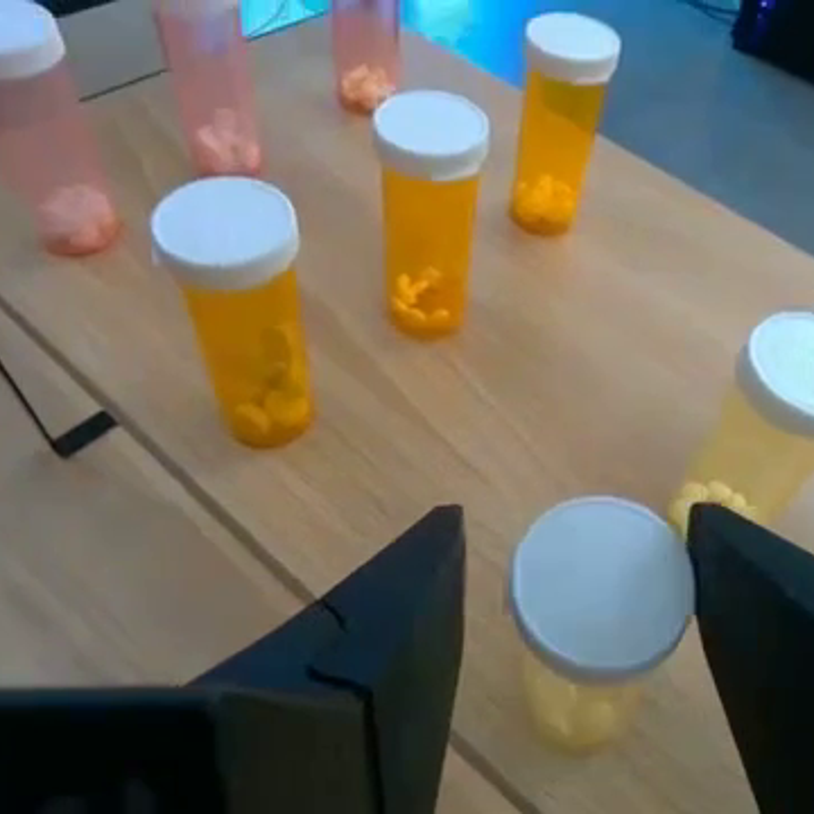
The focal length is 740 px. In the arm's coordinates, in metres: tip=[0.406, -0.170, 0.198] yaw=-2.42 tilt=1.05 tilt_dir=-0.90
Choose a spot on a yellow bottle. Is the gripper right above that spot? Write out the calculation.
Yellow bottle: at (598, 616)
Where the gripper would land: (589, 532)
Error right in the picture ≈ 0.000 m
Error up in the picture ≈ -0.013 m
Picture right, in the arm's axes = (cos(yaw), sin(yaw)) = (cos(-2.42), sin(-2.42)) = (-0.751, -0.661)
Picture up, in the arm's axes = (-sin(yaw), cos(yaw)) = (0.661, -0.751)
Move = error right × picture right + error up × picture up = 0.000 × (-0.751, -0.661) + (-0.013) × (0.661, -0.751) = (-0.009, 0.010) m
Goal = tip + move = (0.406, -0.170) + (-0.009, 0.010) = (0.397, -0.160) m
Length of the move = √((-0.009)² + 0.010²) = 0.013 m
Lined up (within 0.02 m)? 0.013 < 0.02, so yes
